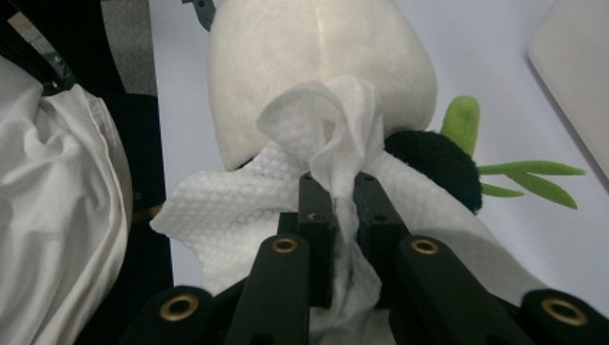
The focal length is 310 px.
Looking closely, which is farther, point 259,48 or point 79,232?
point 79,232

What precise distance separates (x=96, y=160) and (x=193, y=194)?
0.275 meters

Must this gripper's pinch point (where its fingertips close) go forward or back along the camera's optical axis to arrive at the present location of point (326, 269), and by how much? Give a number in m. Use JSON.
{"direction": "back", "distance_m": 0.034}

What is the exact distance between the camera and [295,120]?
0.350ft

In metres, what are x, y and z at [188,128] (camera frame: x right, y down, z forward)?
(-0.108, -0.041, 0.292)

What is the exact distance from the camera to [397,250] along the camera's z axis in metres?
0.071

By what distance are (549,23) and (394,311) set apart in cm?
33.9

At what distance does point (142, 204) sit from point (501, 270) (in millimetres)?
364

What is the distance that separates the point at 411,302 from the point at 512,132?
0.280 m

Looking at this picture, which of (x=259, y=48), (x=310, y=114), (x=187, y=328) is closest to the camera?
(x=187, y=328)

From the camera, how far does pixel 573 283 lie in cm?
21.5

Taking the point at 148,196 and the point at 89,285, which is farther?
the point at 148,196

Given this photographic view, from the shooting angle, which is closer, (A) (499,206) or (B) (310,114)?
(B) (310,114)

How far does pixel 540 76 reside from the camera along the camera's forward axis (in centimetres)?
31.2

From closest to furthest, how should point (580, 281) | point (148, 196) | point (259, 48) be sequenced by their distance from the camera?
point (259, 48) → point (580, 281) → point (148, 196)

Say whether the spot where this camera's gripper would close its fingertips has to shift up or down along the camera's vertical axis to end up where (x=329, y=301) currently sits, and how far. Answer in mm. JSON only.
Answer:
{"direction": "down", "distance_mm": 27}

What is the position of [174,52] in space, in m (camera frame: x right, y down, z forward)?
(-0.144, -0.133, 0.343)

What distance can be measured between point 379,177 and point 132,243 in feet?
1.024

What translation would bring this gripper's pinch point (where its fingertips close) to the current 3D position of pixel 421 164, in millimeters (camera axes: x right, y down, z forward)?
(42, -10, 24)

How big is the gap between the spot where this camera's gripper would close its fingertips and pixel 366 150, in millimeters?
20

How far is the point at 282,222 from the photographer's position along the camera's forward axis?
0.091m

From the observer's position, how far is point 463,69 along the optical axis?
0.321 meters

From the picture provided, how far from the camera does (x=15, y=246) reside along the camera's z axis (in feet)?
0.838

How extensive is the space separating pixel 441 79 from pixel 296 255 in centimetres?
30.7

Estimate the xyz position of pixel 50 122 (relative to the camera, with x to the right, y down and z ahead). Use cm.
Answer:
(-26.6, -5.2, 32.5)

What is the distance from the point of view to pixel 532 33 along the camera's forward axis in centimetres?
34.4

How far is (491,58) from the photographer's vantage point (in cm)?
32.7
